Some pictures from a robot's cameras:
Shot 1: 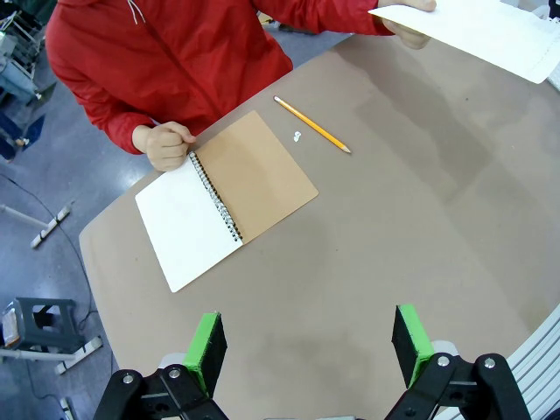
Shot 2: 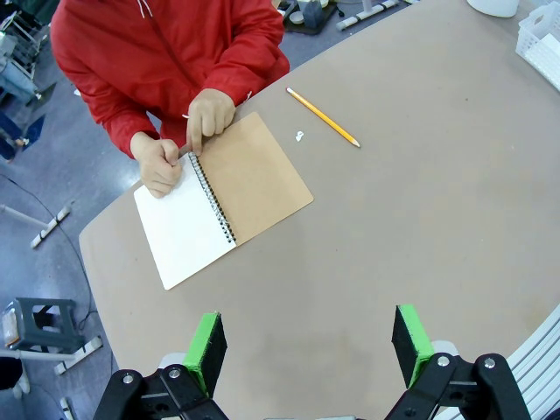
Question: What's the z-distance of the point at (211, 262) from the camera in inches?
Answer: 18.8

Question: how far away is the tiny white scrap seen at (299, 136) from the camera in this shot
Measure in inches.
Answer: 20.0

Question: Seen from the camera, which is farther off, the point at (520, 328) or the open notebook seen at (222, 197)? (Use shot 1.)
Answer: open notebook seen at (222, 197)

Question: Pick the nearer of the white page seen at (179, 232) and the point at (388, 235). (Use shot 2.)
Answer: point at (388, 235)

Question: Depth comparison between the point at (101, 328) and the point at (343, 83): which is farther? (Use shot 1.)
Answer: point at (101, 328)

